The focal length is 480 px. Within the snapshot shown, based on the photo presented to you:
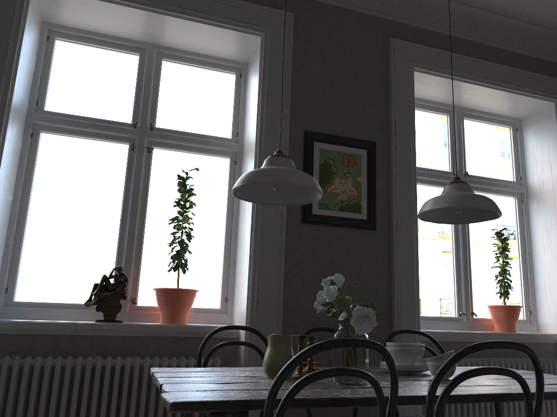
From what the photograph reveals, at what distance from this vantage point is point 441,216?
2.45 m

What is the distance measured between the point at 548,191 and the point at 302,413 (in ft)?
8.82

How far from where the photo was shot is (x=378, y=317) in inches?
120

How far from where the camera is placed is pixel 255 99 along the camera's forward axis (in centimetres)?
312

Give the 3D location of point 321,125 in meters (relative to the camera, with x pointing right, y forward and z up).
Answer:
(0.15, 3.19, 0.55)

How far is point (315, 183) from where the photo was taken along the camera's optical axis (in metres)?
1.91

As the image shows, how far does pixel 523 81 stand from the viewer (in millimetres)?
3870

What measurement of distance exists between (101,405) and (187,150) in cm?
163

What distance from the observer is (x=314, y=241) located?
119 inches

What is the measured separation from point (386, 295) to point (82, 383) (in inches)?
72.8

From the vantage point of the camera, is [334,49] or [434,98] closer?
[334,49]

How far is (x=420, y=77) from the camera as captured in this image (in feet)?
11.9

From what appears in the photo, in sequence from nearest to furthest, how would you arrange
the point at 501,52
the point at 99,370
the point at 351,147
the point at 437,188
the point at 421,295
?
the point at 99,370 → the point at 351,147 → the point at 501,52 → the point at 421,295 → the point at 437,188

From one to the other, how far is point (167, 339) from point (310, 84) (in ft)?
6.09

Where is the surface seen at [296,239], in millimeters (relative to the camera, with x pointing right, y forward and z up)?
(-16, 2974, -193)

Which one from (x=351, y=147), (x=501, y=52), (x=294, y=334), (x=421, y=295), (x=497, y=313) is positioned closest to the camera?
(x=294, y=334)

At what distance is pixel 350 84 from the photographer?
10.9 ft

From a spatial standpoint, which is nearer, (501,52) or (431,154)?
(501,52)

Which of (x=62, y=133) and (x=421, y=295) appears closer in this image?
(x=62, y=133)

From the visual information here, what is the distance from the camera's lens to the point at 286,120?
3.08 metres

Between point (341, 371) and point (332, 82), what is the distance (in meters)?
2.40

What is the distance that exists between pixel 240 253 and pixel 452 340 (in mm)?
1638

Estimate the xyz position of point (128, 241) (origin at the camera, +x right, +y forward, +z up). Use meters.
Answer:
(-1.06, 2.99, -0.20)
